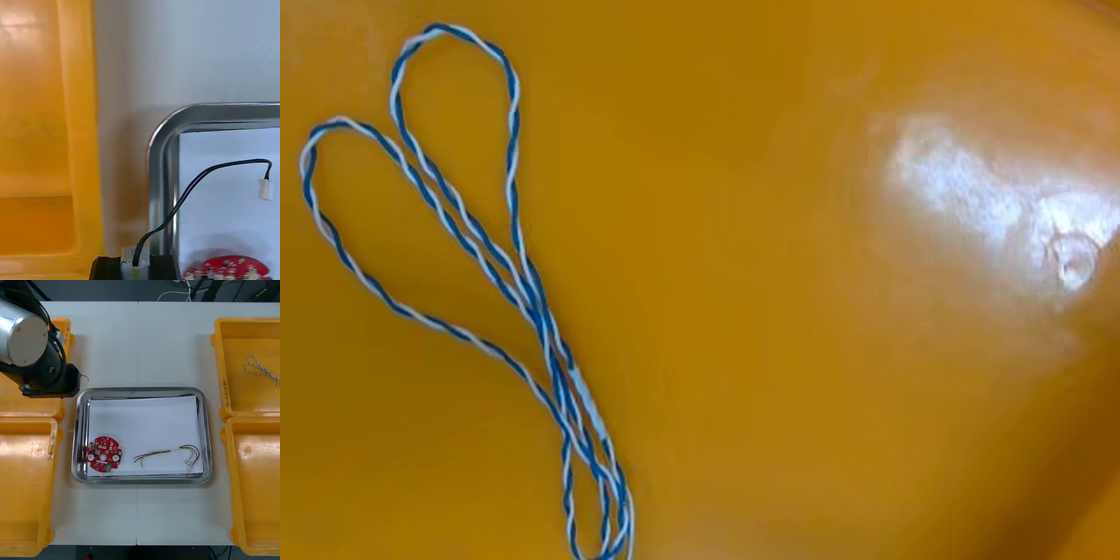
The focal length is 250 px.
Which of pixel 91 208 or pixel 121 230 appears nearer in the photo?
pixel 91 208

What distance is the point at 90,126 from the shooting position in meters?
0.13

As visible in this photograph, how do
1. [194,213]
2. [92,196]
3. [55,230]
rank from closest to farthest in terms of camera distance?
1. [92,196]
2. [55,230]
3. [194,213]

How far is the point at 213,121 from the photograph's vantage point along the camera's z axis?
6.96 inches

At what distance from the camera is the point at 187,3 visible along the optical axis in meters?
0.18

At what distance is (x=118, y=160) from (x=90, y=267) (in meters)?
0.08

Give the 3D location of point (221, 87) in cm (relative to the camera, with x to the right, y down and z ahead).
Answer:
(6.3, -4.1, 19.8)

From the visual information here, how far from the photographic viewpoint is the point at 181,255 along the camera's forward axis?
0.24 metres

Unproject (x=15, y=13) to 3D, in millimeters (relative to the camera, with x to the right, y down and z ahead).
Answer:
(-86, -88, 175)

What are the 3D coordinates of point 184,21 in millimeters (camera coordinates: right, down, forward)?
(32, -86, 184)

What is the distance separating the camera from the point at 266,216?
23.0cm

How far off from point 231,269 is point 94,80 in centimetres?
20.8

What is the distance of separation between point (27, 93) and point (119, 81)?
0.228 ft

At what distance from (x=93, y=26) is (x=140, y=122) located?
0.303ft

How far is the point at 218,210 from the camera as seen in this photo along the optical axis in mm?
225

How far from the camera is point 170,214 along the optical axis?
213mm

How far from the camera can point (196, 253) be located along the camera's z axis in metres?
0.24

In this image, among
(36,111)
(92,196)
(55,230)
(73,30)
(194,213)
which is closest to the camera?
(73,30)

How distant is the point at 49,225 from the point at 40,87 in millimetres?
102

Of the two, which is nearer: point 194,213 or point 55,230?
point 55,230

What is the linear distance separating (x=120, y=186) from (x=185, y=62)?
4.47 inches

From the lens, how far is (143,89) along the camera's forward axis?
19.6 centimetres

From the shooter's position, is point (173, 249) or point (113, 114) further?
point (173, 249)
